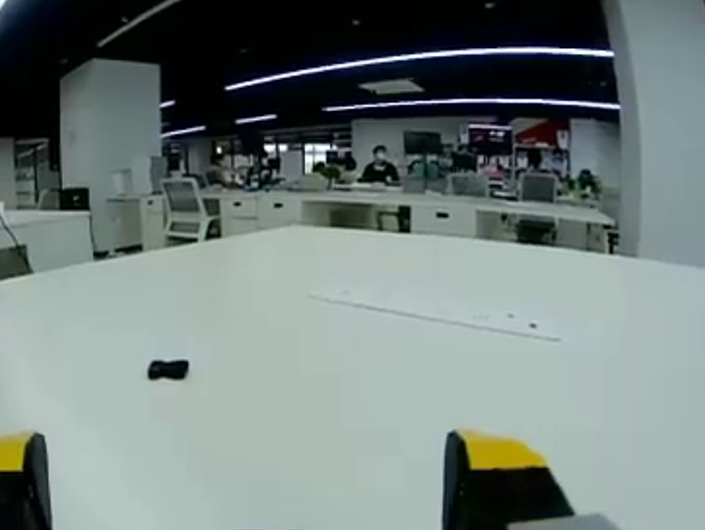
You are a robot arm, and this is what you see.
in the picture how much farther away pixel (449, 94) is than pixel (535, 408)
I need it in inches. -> around 183.2 inches
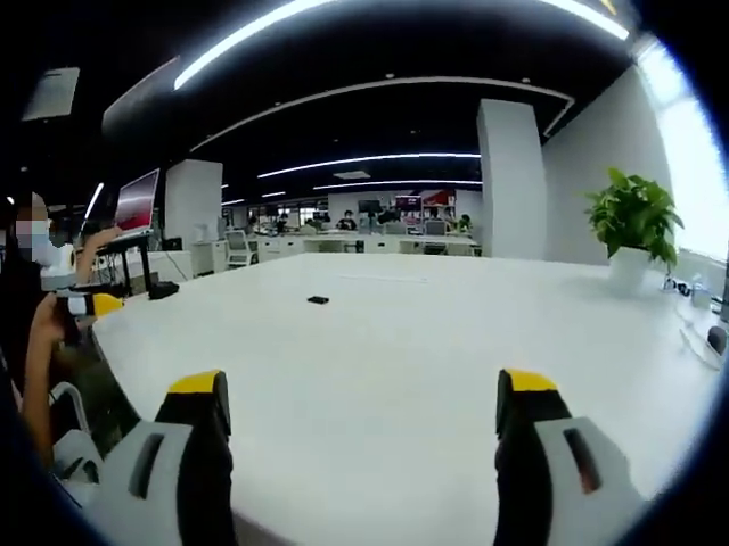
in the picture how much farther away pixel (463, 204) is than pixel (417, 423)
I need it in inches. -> around 189.3 inches
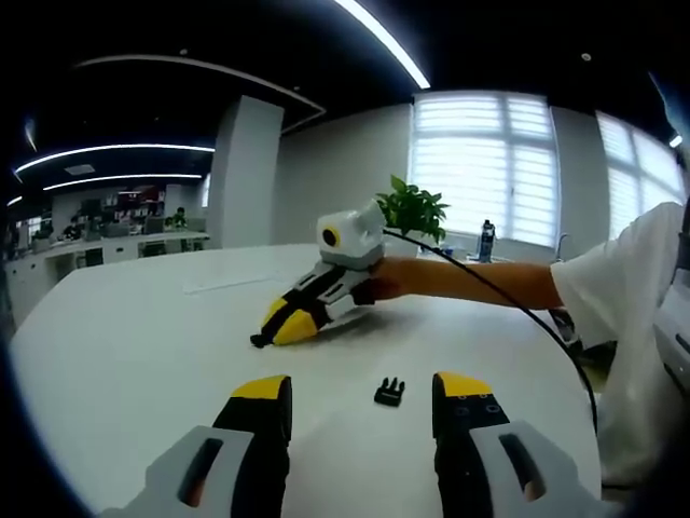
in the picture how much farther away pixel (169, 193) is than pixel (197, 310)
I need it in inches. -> around 136.2 inches
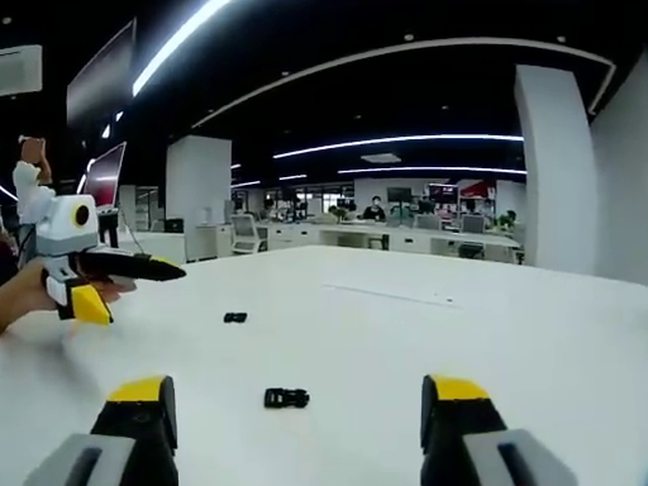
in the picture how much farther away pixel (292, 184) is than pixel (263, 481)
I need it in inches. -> around 209.0 inches
